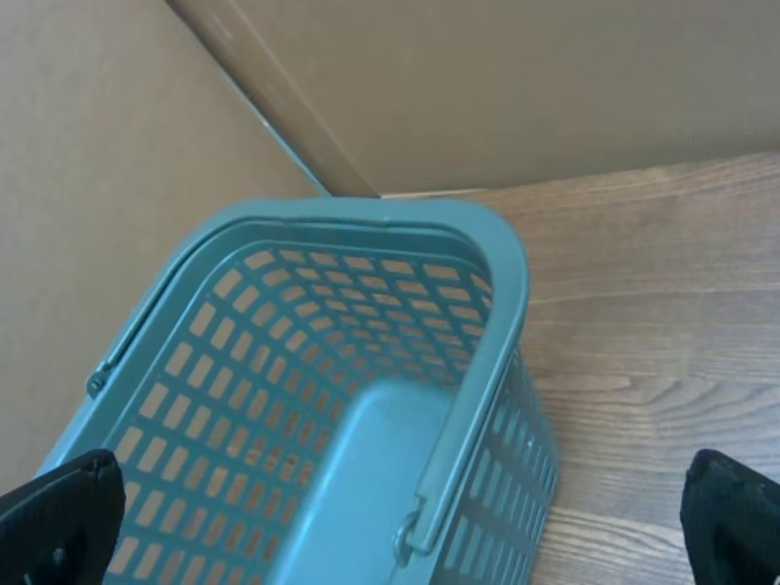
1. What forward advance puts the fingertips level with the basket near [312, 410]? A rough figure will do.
The forward offset of the basket from the gripper's fingertips along the gripper's axis is 0.35 m.
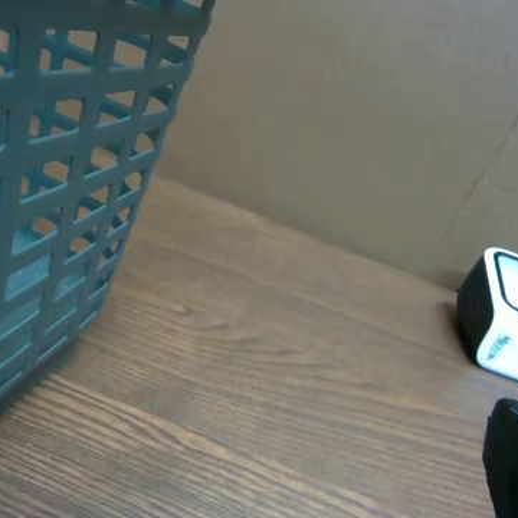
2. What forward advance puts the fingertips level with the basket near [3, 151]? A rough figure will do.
The forward offset of the basket from the gripper's fingertips along the gripper's axis is 0.07 m.
